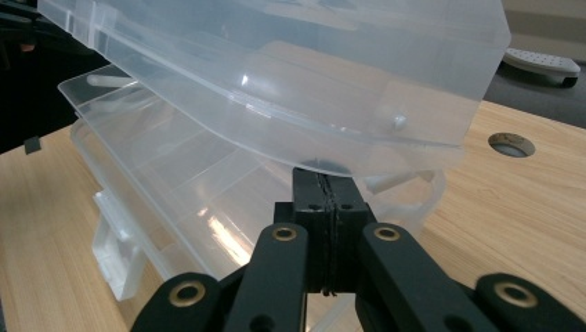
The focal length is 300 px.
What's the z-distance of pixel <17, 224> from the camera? It's 13.8 inches away.
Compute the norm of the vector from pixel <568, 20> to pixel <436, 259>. Around 49.9 inches, point to point.
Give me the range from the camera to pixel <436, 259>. Roughly 10.6 inches.
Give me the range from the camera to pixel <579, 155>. Roughly 13.6 inches.
